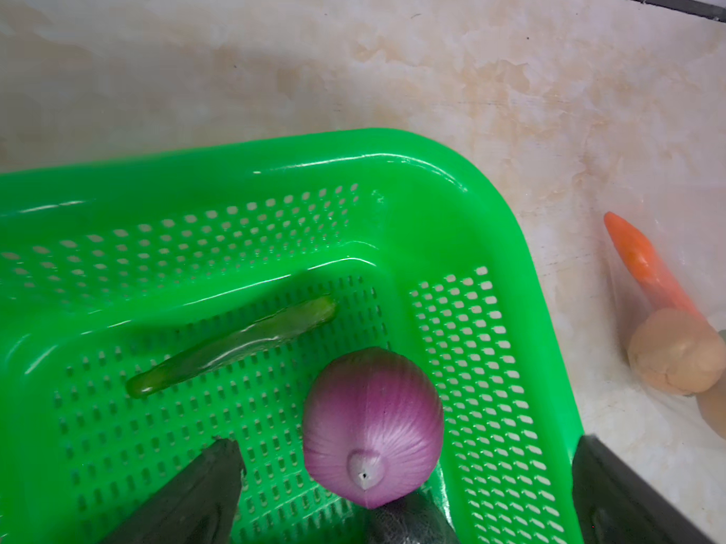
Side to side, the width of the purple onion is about 7.1 cm.
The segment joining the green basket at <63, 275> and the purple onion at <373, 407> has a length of 13.1 cm.
